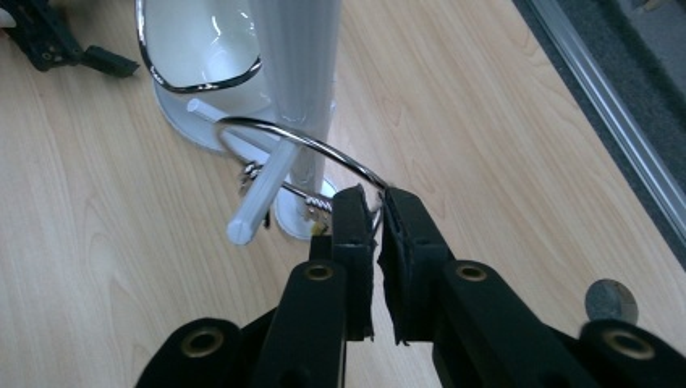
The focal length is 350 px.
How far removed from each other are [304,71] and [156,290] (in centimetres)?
26.8

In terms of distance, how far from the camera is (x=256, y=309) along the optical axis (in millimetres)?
288

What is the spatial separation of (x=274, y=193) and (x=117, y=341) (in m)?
0.28

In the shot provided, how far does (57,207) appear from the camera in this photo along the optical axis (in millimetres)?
296

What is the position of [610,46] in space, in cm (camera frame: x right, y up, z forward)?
(86.9, 47.9, 113.1)

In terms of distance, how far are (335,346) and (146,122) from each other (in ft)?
1.09

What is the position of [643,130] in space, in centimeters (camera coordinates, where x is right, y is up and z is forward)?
(93.0, 19.6, 107.9)

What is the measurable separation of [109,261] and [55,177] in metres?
0.09

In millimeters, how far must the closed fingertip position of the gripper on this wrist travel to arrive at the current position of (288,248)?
202

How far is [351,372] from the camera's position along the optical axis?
0.930 ft

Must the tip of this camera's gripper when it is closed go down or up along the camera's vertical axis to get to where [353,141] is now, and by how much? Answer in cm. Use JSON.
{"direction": "up", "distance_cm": 5.6}

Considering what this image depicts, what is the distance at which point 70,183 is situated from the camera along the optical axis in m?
0.30

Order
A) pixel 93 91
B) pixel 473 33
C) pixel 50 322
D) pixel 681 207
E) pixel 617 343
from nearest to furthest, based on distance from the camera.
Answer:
pixel 617 343
pixel 50 322
pixel 93 91
pixel 473 33
pixel 681 207

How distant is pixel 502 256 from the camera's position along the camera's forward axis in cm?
31.8

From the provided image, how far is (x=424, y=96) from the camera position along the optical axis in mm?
348

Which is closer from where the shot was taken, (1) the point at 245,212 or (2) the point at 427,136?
(1) the point at 245,212

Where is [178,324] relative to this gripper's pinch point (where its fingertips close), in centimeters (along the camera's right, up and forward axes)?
(-14.0, -9.8, 16.8)

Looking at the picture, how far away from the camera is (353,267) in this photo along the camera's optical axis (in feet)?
0.26

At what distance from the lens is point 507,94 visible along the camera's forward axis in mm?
356

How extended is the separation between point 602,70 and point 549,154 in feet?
3.44

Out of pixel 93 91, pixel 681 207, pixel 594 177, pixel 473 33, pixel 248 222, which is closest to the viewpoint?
pixel 248 222

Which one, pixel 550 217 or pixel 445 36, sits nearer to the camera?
pixel 550 217

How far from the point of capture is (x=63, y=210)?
29.5 centimetres

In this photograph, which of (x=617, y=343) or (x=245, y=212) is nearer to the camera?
(x=617, y=343)

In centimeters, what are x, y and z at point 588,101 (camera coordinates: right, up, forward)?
(76.3, 28.8, 108.4)

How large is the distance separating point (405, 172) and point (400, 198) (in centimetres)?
23.3

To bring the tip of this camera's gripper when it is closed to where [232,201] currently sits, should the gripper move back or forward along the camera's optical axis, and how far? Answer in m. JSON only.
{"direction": "forward", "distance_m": 0.196}
